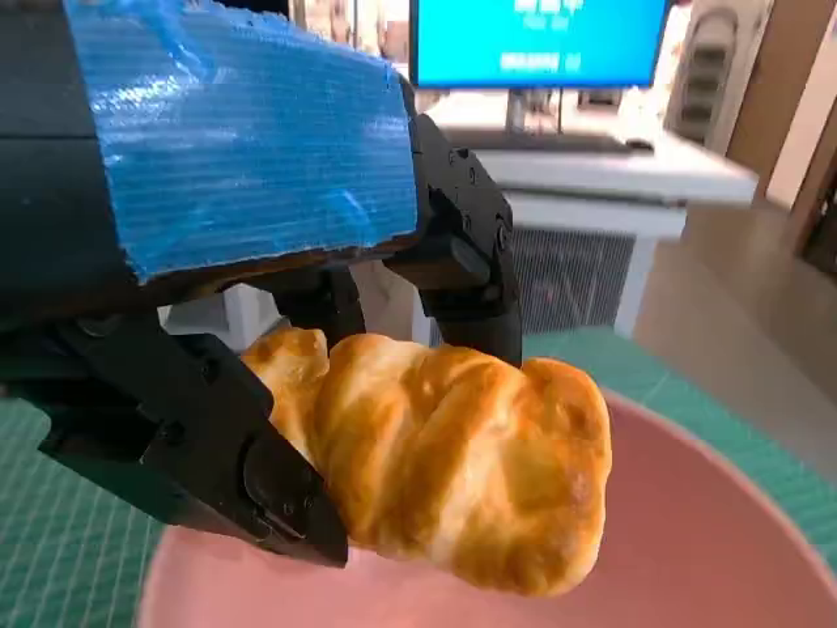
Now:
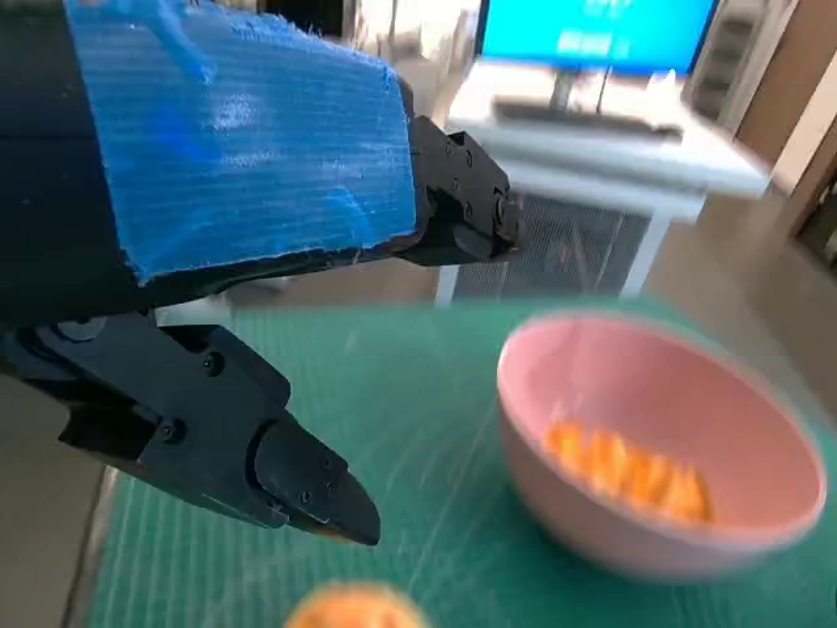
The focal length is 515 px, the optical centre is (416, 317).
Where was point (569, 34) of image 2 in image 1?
[512, 52]
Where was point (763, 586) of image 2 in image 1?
out of view
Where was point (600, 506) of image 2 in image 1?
out of view
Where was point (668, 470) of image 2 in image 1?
out of view
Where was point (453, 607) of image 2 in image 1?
out of view
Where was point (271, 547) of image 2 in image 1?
out of view
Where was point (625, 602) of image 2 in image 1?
out of view
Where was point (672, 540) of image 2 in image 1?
out of view
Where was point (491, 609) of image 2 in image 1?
out of view
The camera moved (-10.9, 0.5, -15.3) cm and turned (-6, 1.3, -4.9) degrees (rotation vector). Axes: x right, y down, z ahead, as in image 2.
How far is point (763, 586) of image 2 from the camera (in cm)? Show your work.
In image 1: out of view, so can't triangulate
Depth by eye ≈ 32.4 cm
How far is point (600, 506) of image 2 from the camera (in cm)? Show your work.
In image 1: out of view, so can't triangulate
Depth by eye ≈ 25.0 cm
